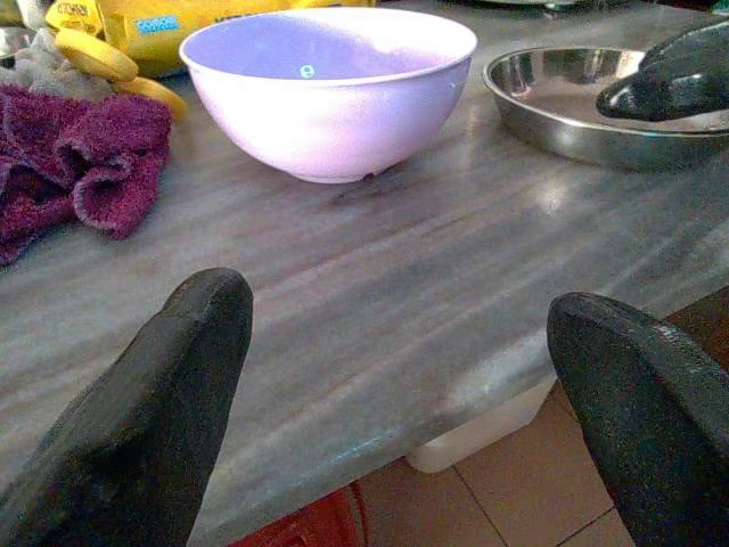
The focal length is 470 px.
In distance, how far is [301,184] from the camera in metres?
0.231

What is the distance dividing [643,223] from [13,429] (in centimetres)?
24.4

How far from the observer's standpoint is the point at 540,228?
20.0 centimetres

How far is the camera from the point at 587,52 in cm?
29.5

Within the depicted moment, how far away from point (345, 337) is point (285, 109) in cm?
9.1

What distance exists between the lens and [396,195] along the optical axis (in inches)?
8.72

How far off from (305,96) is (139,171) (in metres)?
0.098

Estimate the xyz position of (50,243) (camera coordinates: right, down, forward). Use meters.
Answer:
(-0.136, -0.013, 0.195)

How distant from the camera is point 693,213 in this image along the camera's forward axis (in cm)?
20.7

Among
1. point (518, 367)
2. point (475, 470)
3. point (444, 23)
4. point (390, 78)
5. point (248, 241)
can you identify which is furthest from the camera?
point (475, 470)

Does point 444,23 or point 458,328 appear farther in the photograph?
point 444,23

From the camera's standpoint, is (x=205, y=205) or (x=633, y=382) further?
(x=205, y=205)

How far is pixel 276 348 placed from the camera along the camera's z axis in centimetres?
15.3

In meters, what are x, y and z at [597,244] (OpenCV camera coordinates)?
(0.096, -0.012, 0.191)

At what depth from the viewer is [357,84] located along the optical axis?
0.168m

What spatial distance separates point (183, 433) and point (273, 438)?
0.068m

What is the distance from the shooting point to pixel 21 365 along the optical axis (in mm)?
148
